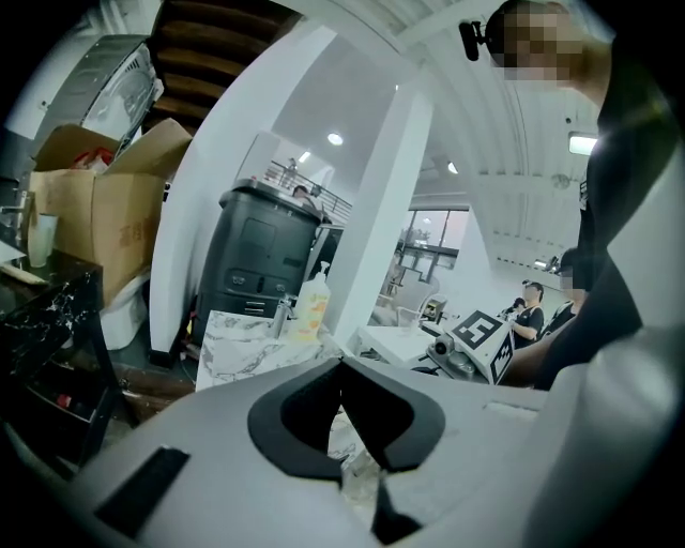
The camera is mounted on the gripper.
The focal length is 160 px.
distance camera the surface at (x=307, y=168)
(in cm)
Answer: Around 424.5 cm.
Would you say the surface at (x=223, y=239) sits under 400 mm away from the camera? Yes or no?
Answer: No.
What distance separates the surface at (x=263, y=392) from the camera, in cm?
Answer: Around 5.8 cm.
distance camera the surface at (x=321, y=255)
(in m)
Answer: Around 1.242 m.
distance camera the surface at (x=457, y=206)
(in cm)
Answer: Around 426.2 cm.
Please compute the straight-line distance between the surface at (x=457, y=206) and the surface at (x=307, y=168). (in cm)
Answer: Around 477.2 cm.
